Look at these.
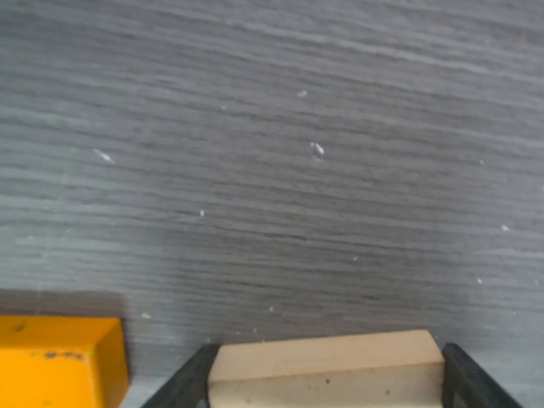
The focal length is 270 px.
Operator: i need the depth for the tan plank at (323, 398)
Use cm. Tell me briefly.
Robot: From where the picture was taken, the tan plank at (323, 398) is about 8.2 centimetres away.
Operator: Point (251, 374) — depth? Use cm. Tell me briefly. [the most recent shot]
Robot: Point (251, 374) sits 8.5 centimetres from the camera.
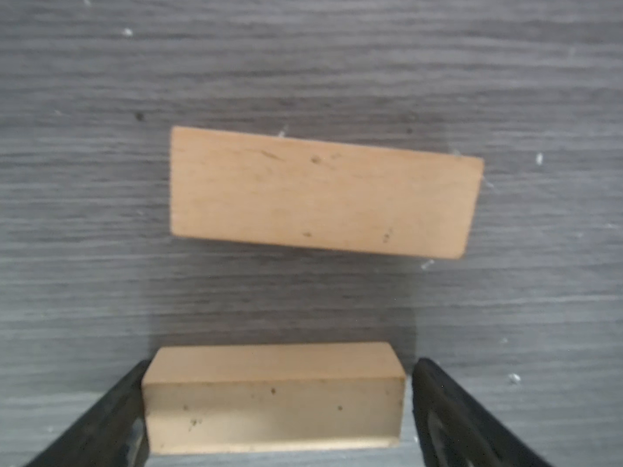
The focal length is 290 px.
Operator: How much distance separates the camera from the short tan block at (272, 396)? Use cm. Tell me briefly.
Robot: The short tan block at (272, 396) appears at a camera distance of 8.3 centimetres.
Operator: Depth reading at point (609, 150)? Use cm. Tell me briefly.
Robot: Point (609, 150) appears at a camera distance of 9.5 centimetres.
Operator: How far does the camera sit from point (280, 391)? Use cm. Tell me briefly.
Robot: Point (280, 391) lies at roughly 8.3 centimetres from the camera.
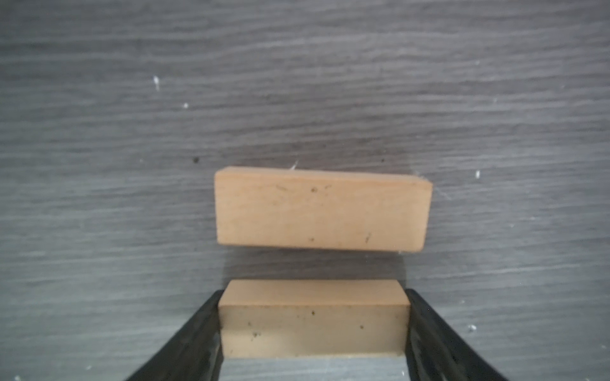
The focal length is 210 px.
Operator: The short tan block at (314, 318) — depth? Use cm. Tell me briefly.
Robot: The short tan block at (314, 318) lies at roughly 7.8 centimetres from the camera.
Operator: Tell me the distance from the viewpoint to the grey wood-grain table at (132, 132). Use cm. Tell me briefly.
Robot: In this image, the depth of the grey wood-grain table at (132, 132) is roughly 8.3 centimetres.
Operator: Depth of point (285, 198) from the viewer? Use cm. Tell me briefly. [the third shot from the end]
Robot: The depth of point (285, 198) is 8.6 centimetres.
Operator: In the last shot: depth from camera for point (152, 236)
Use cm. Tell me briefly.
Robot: The distance from the camera to point (152, 236) is 9.1 centimetres.
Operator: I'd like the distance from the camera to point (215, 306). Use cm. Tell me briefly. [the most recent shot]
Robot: From where the picture was taken, point (215, 306) is about 8.2 centimetres away.
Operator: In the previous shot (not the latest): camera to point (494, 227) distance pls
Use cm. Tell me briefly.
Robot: Looking through the camera, point (494, 227) is about 9.6 centimetres away.
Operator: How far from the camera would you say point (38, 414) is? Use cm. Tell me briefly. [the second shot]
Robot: Point (38, 414) has a depth from the camera of 9.3 centimetres.
